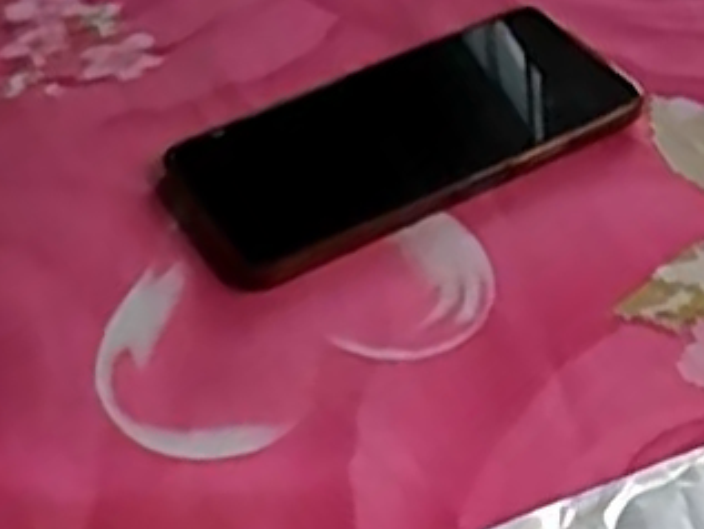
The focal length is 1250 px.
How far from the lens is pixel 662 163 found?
0.439 m

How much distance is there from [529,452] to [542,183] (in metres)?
0.112

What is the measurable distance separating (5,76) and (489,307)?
226 mm

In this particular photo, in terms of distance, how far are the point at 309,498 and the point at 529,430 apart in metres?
0.068

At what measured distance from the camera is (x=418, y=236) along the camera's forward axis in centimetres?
42.1

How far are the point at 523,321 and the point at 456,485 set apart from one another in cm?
6.5

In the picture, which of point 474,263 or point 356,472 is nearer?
point 356,472

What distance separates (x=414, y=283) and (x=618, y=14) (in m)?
0.167

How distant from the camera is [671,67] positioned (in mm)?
477

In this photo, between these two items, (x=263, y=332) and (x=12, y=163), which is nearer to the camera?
(x=263, y=332)

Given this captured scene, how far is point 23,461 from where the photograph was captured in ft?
1.194

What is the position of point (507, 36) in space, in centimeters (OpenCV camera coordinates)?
(6.0, -8.8, 48.5)

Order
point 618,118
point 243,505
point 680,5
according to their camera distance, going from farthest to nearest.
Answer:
point 680,5 > point 618,118 > point 243,505

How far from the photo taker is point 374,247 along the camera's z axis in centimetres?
41.9

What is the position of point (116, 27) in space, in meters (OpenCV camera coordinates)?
(-0.096, -0.097, 0.518)

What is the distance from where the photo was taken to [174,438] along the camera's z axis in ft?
1.212

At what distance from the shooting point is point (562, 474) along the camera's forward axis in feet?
1.158

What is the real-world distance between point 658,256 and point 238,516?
162mm

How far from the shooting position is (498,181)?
17.06 inches

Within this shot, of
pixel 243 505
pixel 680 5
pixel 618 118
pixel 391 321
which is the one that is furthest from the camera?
pixel 680 5

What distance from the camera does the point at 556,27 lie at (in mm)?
494

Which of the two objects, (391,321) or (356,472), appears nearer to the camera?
(356,472)

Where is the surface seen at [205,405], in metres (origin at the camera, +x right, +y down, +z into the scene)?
(-0.044, 0.042, 0.377)
